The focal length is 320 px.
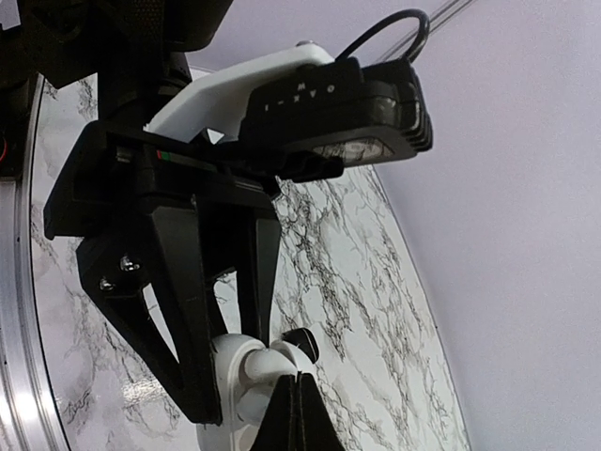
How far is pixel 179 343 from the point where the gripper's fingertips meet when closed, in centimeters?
4.0

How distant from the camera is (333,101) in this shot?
0.07 meters

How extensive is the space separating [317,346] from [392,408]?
19.7cm

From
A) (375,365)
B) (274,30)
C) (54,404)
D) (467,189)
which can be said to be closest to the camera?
(54,404)

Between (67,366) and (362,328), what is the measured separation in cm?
43.4

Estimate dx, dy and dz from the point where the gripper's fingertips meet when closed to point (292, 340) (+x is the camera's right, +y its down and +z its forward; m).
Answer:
(-0.001, 0.100, 0.306)

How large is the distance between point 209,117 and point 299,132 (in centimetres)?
4.3

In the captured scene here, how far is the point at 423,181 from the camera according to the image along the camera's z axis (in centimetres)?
71.9

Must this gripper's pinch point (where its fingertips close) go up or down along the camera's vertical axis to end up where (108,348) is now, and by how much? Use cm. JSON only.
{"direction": "down", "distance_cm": 7.4}

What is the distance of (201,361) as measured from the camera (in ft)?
0.32

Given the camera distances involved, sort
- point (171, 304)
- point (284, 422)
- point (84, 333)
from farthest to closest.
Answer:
1. point (84, 333)
2. point (171, 304)
3. point (284, 422)

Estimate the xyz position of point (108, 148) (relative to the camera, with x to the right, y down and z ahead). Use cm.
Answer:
(-6.0, -2.4, 9.2)

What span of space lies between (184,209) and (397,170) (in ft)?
2.44

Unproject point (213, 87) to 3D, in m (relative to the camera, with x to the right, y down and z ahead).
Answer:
(-0.025, -0.043, 0.094)

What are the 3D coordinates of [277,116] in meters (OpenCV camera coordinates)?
(-0.004, -0.029, 0.085)

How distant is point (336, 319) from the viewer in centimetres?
48.8

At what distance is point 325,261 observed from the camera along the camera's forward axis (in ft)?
1.73

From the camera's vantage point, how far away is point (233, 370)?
0.328 ft

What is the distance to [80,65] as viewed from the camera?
148mm

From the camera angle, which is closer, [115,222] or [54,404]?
[115,222]

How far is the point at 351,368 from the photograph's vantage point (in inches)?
18.17

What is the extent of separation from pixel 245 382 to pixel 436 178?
2.316 feet

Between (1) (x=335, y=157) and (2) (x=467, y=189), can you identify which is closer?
(1) (x=335, y=157)

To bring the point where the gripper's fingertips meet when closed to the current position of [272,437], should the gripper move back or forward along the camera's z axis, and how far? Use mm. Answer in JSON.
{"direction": "back", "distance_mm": 33}

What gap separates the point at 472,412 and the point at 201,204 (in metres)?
0.82

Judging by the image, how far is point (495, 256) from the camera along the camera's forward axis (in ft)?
1.96

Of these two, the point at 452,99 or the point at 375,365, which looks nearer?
the point at 375,365
